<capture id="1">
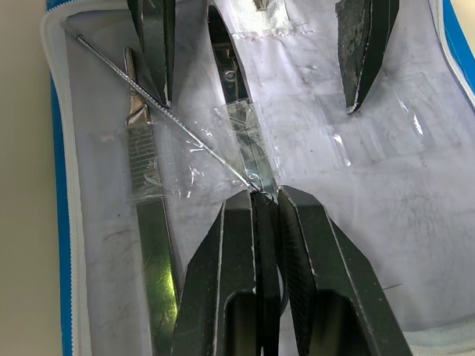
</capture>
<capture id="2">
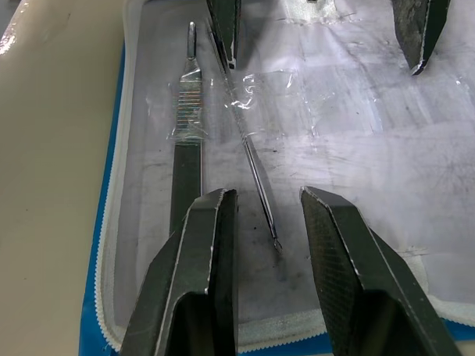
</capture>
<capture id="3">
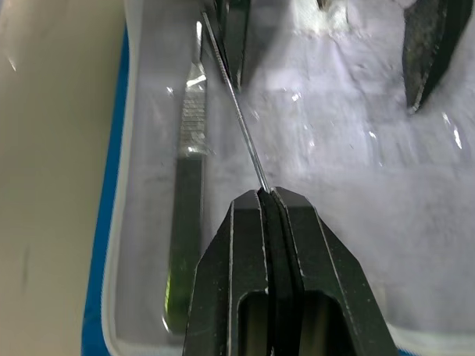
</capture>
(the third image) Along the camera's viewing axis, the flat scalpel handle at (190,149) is 121 millimetres out.
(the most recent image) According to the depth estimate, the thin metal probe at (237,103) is 129 millimetres from the camera.
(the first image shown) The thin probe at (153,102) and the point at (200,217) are 52 millimetres apart.
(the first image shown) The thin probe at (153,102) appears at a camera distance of 126 millimetres.
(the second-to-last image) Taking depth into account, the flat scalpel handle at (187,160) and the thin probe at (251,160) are 24 millimetres apart.
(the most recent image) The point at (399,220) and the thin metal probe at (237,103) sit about 79 millimetres from each other.
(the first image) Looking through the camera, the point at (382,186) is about 123 millimetres away.
